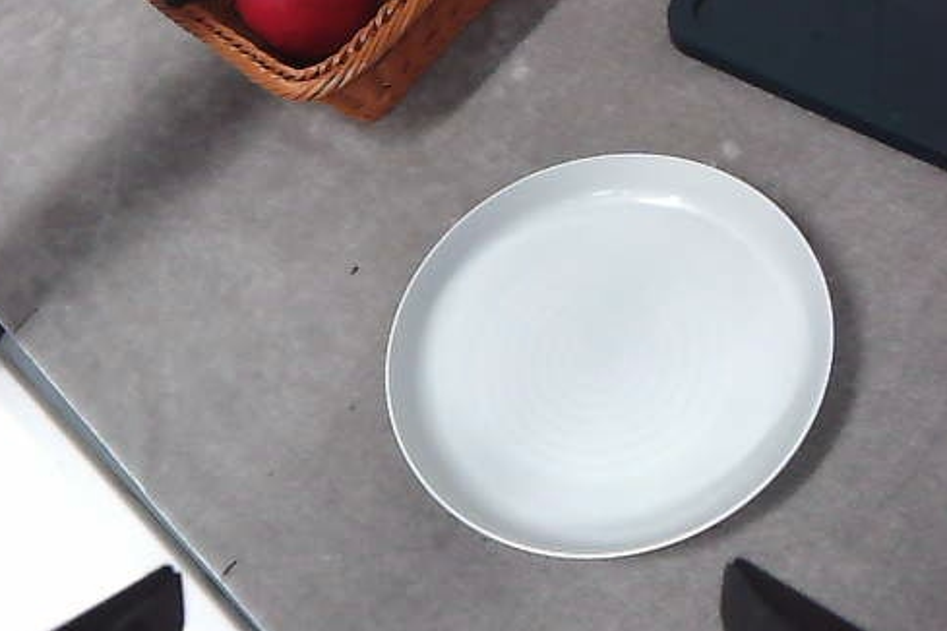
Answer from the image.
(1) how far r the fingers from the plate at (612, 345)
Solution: 26.5 cm
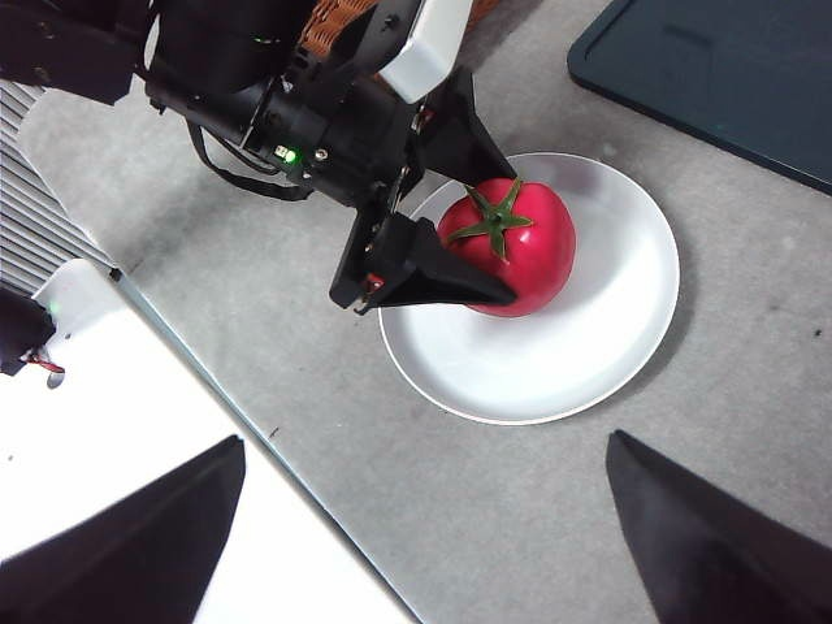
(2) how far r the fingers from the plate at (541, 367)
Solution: 23.7 cm
